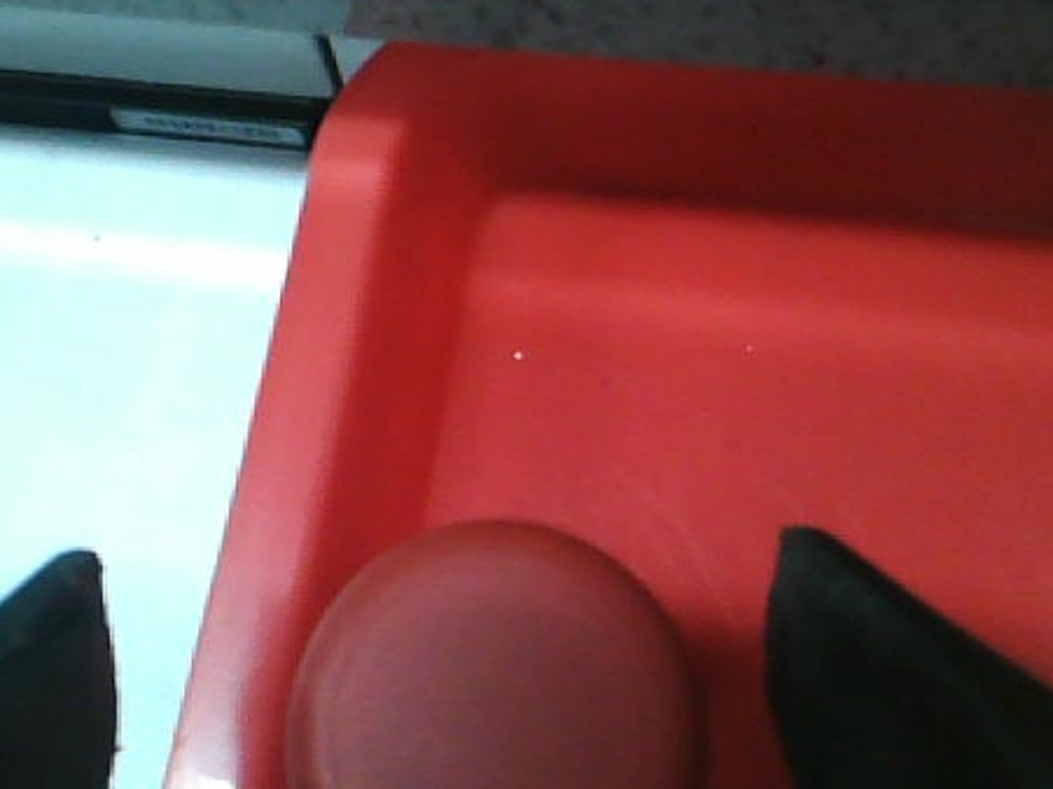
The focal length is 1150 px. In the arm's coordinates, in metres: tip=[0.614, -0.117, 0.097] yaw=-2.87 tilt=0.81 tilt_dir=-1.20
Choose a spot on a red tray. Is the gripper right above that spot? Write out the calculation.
Red tray: at (659, 311)
Spot straight below the gripper: (461, 629)
Error right in the image: about 0.029 m
Error up in the image: about 0.063 m
Image right, in the arm's axes = (cos(yaw), sin(yaw)) = (cos(-2.87), sin(-2.87)) = (-0.963, -0.268)
Image up, in the arm's axes = (-sin(yaw), cos(yaw)) = (0.268, -0.963)
Move = error right * image right + error up * image up = 0.029 * (-0.963, -0.268) + 0.063 * (0.268, -0.963) = (-0.011, -0.068) m
Goal = tip + move = (0.614, -0.117) + (-0.011, -0.068) = (0.603, -0.185) m
Distance to move = sqrt((-0.011)^2 + (-0.068)^2) = 0.069 m
Lined up (within 0.02 m)? 0.069 >= 0.02, so no
